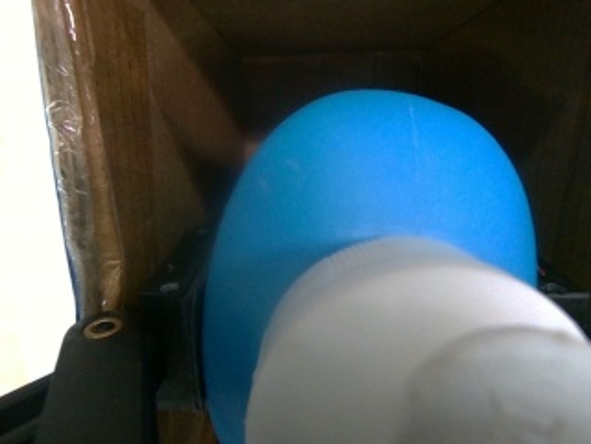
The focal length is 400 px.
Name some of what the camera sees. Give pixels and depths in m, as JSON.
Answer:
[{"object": "blue bottle", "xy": [373, 230], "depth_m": 0.072}]

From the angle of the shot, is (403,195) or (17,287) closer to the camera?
(403,195)

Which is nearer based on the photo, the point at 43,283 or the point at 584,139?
the point at 584,139

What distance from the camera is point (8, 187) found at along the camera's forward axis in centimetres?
24.5

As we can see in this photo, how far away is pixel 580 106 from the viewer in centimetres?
8.7

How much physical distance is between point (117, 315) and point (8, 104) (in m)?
0.223

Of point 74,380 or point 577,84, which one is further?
point 577,84

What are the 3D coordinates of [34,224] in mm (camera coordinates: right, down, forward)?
(-158, 2, 244)

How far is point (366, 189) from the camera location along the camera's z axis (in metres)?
0.073

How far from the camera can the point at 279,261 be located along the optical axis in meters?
0.074

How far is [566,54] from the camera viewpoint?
0.299 ft

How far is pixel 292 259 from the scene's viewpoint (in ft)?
0.240

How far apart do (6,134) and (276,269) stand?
0.241 m

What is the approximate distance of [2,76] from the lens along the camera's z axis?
230mm

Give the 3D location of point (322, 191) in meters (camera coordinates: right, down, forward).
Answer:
(0.005, -0.006, 0.074)

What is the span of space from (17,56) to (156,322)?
0.225 meters

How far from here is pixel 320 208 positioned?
7.4cm
